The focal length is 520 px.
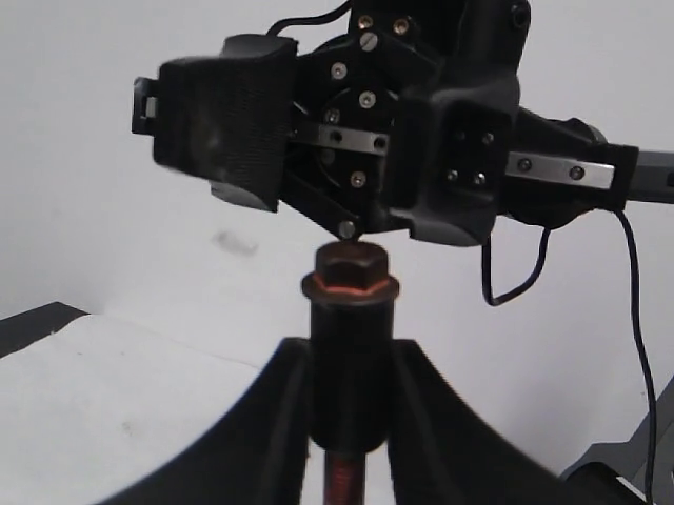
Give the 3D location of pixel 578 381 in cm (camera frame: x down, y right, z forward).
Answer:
(19.4, 30.7, 66.9)

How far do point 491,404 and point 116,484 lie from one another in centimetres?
46.3

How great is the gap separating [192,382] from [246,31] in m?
0.46

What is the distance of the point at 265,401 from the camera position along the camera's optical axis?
0.286ft

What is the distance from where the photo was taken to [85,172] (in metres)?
0.75

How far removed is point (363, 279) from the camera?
0.10 meters

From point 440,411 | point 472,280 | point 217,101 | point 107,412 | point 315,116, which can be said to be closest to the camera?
point 440,411

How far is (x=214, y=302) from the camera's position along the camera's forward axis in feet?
2.49

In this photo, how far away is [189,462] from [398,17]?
15.4 cm

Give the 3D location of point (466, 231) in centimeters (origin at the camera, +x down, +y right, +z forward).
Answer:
(0.1, 4.1, 16.6)

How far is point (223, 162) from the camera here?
0.15m

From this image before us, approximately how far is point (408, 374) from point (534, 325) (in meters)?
0.62

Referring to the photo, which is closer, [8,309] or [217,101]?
[217,101]

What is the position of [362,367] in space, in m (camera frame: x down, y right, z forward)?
(0.027, 0.005, 0.102)

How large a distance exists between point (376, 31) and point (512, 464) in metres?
0.14

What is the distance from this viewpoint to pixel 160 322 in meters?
0.79

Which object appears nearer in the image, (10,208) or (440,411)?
(440,411)

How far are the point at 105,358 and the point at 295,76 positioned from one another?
2.064ft

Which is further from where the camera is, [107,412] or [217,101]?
[107,412]

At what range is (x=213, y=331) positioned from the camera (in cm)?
77.2

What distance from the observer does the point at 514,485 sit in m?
0.07

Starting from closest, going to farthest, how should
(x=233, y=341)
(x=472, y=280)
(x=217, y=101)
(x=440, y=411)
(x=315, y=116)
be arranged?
1. (x=440, y=411)
2. (x=217, y=101)
3. (x=315, y=116)
4. (x=472, y=280)
5. (x=233, y=341)

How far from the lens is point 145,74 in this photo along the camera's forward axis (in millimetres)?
688
